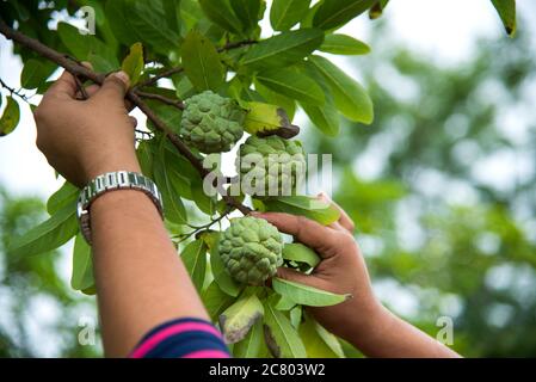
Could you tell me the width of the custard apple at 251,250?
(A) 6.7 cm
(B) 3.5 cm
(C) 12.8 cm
A
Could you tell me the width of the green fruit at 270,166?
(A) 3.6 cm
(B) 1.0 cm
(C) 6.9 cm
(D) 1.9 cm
C
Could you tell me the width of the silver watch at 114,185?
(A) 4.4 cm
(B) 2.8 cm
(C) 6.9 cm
C
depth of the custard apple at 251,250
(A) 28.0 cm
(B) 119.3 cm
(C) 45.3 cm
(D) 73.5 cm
B
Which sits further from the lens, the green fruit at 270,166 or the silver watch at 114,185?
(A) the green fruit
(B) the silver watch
A
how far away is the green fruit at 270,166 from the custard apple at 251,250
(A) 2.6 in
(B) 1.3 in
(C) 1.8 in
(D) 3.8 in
D
